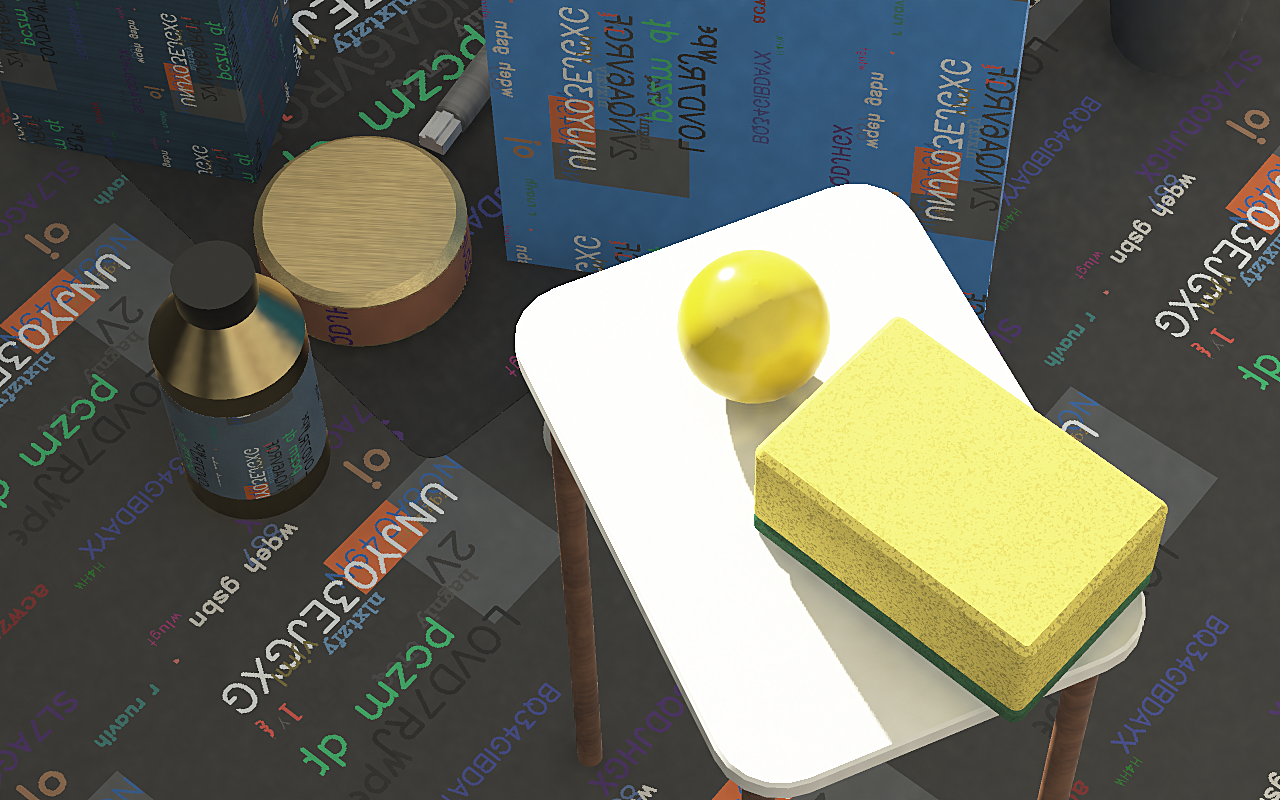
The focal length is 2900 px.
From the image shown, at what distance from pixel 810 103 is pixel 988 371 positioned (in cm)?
25.8

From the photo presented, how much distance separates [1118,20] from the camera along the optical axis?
1.215 m

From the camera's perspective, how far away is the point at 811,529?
769 mm

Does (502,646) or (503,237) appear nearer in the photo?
(502,646)

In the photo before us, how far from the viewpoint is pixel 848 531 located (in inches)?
29.66

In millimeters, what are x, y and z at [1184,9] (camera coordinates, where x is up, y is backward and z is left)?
(159, -1178, -221)

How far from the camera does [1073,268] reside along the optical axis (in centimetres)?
117.2

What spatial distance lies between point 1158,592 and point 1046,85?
0.808ft

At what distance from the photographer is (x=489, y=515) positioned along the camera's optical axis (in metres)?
1.114

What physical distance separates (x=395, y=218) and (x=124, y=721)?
22.6 cm

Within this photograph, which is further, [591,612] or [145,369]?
[145,369]

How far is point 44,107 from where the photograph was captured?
119.2 centimetres

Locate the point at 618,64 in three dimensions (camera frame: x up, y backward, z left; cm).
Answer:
(12.3, -105.9, 0.8)

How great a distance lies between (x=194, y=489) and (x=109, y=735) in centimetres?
10.5

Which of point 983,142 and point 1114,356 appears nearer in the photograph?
point 983,142

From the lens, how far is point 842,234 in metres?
0.849

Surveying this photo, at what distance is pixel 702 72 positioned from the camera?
1054 mm
